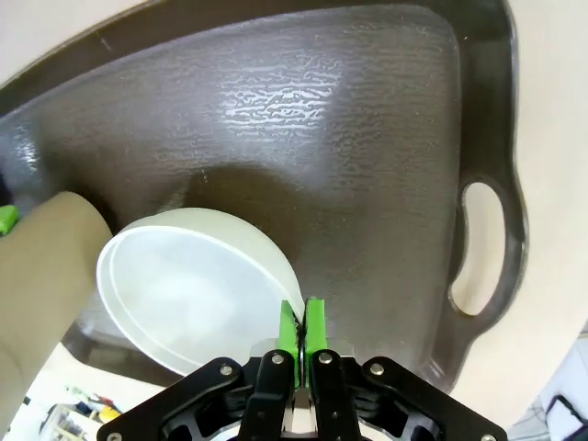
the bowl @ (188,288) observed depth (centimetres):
18.4
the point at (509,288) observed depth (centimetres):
14.3
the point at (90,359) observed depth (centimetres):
30.3
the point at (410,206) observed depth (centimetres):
16.6
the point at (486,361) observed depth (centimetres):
22.7
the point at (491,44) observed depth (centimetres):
10.6
